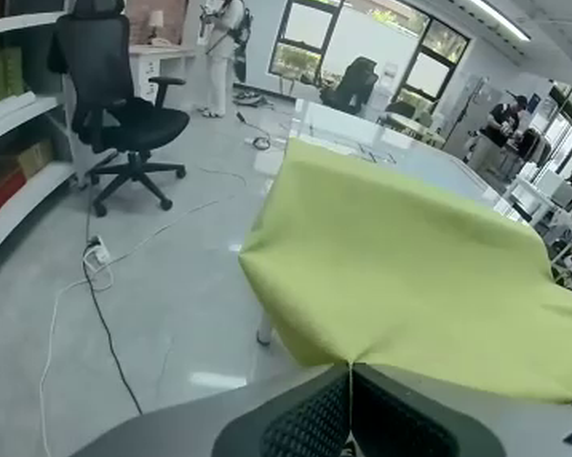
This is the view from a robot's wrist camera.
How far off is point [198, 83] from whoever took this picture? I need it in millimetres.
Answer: 4488
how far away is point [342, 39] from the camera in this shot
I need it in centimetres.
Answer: 638.8
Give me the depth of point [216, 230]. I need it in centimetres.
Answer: 221.2
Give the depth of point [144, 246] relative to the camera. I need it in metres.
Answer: 1.939
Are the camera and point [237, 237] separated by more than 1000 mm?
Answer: Yes
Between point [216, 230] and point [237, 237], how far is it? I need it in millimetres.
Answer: 194
